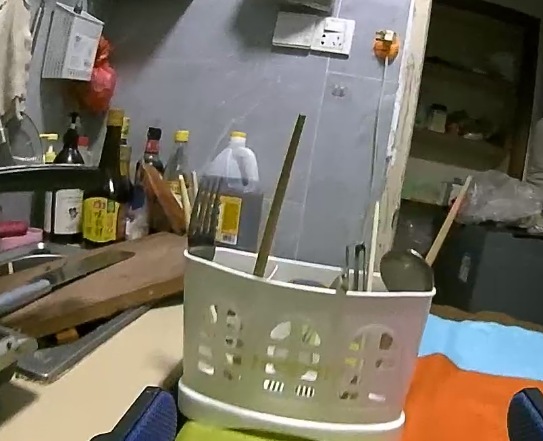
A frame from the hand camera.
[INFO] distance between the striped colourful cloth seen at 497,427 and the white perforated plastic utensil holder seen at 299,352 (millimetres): 207
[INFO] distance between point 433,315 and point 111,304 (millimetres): 452
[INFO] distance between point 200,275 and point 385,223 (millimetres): 661
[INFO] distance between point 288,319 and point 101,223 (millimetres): 579
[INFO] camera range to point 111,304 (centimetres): 45.4
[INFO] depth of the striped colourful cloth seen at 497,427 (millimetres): 298
